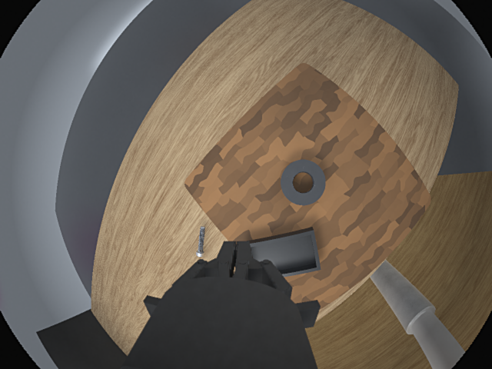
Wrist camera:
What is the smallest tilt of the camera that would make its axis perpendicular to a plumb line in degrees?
74
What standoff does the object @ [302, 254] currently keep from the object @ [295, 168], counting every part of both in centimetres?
3.8
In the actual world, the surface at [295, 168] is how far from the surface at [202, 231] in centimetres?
19.4
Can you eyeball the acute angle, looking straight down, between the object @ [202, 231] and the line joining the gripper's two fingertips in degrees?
79
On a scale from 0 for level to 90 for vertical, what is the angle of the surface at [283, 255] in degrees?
0
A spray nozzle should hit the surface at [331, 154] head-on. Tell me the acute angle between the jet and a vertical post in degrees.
0
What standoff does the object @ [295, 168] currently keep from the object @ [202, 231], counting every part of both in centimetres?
15.3
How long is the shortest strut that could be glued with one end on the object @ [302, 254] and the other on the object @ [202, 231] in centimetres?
7.6
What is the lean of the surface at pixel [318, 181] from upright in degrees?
90
